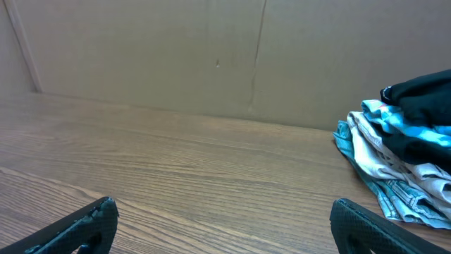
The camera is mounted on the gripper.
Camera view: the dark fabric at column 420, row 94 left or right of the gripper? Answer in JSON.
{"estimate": "right"}
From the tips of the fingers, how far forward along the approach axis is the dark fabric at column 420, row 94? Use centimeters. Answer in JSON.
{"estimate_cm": 25.5}
